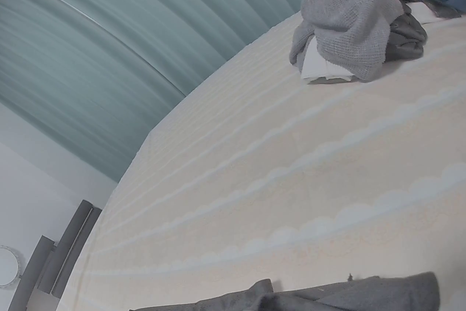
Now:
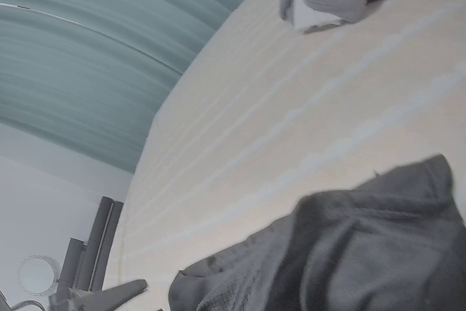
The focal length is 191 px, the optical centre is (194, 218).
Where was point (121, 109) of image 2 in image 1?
[119, 118]
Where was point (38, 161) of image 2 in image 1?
[26, 150]
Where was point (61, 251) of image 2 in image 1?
[30, 248]
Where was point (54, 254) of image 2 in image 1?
[22, 248]
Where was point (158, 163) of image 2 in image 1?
[139, 184]
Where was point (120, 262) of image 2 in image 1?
[82, 277]
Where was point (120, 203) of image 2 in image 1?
[98, 211]
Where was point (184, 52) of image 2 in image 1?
[191, 75]
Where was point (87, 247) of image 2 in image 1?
[57, 249]
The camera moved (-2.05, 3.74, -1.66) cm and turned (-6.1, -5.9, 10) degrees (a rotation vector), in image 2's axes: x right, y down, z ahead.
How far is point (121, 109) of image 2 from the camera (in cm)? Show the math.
Same point in image 1: (119, 118)
Lens distortion: too large to triangulate
Depth by eye ≈ 158.9 cm
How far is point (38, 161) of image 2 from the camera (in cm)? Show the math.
Same point in image 1: (26, 150)
Lens distortion: too large to triangulate
Depth by eye ≈ 191.5 cm
